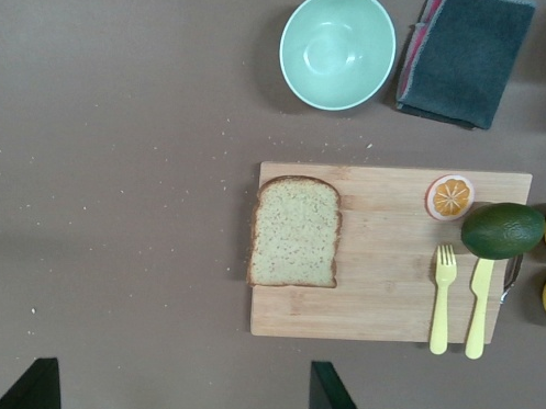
The orange slice at (452, 193): how wide, in millimeters? No need to be exact. Just the number. 58
Tell me the distance between the camera and the cutting board at (381, 302). Give it in millimeters. No need to be exact. Just the number. 562
What is the depth value of the orange slice at (452, 193), in millimeters? No need to be exact. Just the number. 515
From the camera, how far is the green avocado at (501, 230), in millimeters? No need to be exact. Just the number. 472
